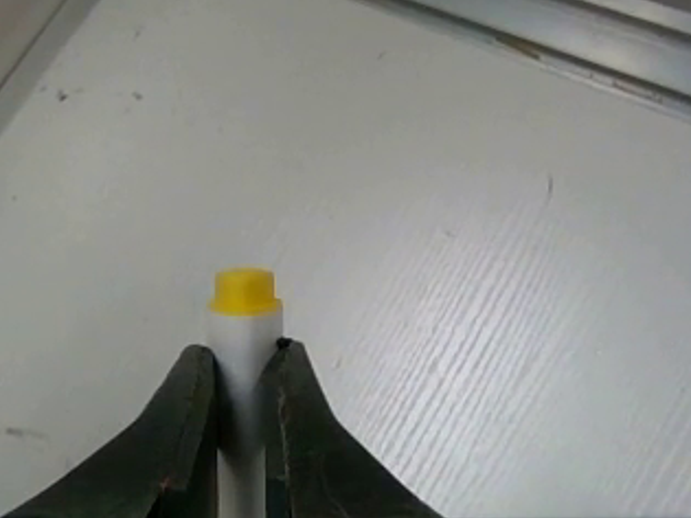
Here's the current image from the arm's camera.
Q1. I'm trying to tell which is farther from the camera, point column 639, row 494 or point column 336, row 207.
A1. point column 336, row 207

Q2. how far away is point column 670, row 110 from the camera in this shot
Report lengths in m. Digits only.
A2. 0.389

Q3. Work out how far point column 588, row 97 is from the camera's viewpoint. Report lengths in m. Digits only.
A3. 0.393

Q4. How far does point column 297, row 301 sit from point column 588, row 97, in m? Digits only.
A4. 0.158

